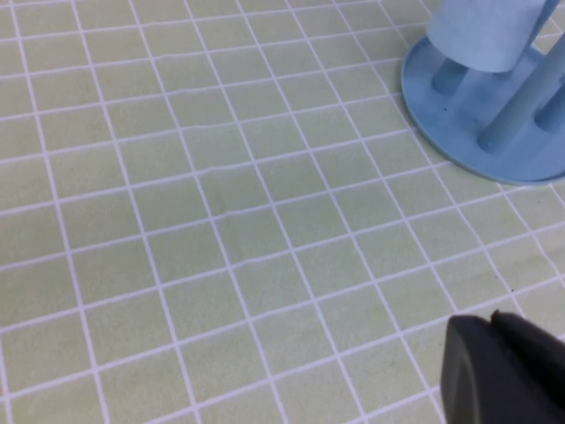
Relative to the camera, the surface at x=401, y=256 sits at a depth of 392 millimeters.
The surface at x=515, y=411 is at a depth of 77 millimeters.
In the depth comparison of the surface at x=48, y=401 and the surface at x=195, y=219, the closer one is the surface at x=48, y=401.
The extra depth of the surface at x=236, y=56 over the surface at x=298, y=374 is 141 millimeters.
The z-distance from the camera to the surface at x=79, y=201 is 375 millimeters.
